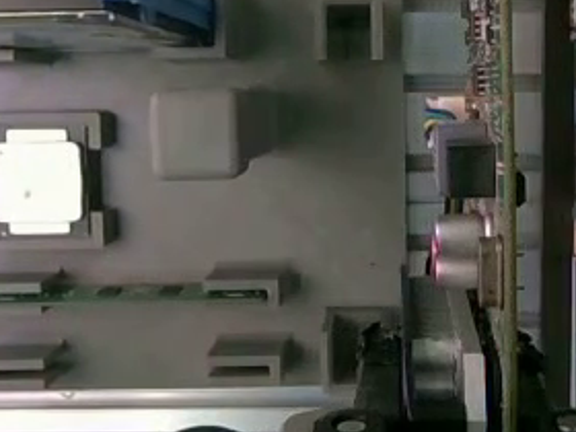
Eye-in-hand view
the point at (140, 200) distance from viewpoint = 414 mm
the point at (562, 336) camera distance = 387 mm
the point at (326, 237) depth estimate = 407 mm
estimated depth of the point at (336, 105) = 396 mm
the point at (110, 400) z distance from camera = 438 mm
